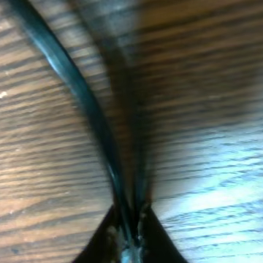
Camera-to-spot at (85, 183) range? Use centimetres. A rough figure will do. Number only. 9
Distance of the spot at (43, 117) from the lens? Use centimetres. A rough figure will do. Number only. 8
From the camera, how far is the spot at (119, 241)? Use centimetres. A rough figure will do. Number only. 8
